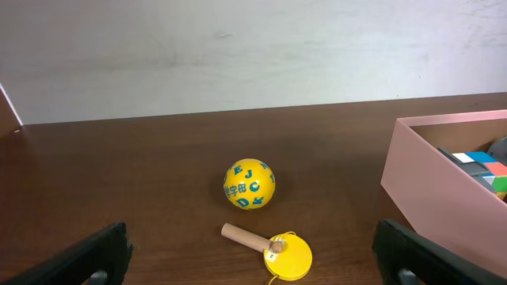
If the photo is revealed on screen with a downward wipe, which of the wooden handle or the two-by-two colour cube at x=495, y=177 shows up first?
The two-by-two colour cube
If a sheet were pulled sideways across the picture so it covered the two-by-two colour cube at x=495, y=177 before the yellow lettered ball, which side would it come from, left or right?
Right
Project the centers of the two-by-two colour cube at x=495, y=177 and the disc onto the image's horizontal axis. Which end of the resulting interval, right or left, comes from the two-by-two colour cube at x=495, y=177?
Right
